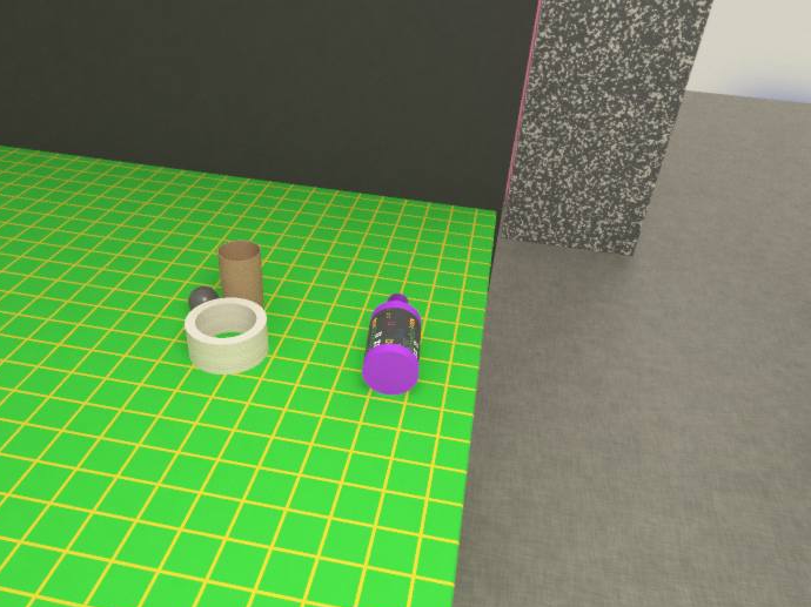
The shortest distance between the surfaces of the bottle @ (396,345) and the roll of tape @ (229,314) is 0.129 metres.
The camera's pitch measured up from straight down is 56 degrees.
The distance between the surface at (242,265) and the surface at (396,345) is 0.236 metres.
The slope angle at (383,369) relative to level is 90 degrees.
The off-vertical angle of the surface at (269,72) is 0 degrees.
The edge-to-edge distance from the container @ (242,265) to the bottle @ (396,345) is 0.158 metres.
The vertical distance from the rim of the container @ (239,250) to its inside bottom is 0.097 metres.
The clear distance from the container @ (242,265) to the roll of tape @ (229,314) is 0.007 metres.
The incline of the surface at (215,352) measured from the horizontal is 90 degrees.
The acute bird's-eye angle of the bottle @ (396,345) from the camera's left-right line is 87 degrees.
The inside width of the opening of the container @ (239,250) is 0.054 metres.
